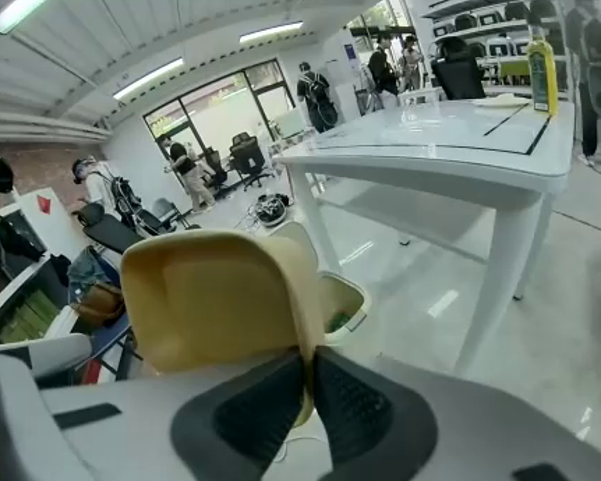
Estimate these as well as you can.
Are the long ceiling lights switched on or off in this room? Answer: The ceiling lights are switched on.
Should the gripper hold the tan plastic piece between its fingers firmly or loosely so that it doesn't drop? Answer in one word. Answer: Firmly
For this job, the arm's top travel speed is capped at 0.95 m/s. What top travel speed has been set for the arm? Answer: 0.95 m/s
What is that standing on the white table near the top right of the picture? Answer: It is a bottle of yellow liquid with a green label.
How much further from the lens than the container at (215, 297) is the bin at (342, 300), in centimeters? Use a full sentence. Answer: Taking the container at (215, 297) as the reference, the bin at (342, 300) is farther away by 69.5 centimetres.
